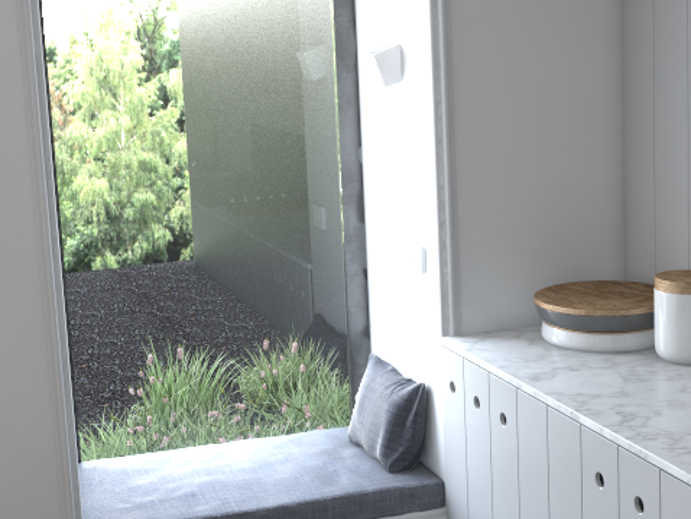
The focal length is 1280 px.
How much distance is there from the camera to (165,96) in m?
3.85

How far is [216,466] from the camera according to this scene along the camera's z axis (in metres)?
3.83

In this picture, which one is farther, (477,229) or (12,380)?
(477,229)

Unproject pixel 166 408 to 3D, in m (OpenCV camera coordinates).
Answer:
(-0.56, 0.47, 4.02)

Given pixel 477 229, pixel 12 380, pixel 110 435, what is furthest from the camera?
pixel 110 435

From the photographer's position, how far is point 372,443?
3854mm

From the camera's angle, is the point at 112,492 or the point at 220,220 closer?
the point at 112,492

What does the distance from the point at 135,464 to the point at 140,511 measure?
363 mm

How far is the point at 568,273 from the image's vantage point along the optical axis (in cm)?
372

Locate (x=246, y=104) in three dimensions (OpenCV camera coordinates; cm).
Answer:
(-31, -48, 394)

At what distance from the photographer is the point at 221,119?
12.9 feet

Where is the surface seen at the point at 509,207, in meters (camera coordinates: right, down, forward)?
(0.45, -0.15, 3.63)

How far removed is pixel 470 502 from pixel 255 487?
607 mm

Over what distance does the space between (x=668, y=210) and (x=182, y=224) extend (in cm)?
141

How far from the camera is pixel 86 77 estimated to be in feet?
12.3

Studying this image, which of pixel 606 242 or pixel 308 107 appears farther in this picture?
pixel 308 107

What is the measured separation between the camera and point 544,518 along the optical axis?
3.14m

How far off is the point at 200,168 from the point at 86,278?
1.60ft

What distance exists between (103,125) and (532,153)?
1.26 metres

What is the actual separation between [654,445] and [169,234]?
1.75m

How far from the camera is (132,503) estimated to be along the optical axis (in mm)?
3582

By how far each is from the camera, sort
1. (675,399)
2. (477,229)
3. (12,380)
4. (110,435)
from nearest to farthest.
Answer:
(675,399) → (12,380) → (477,229) → (110,435)

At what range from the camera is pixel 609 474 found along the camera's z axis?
111 inches
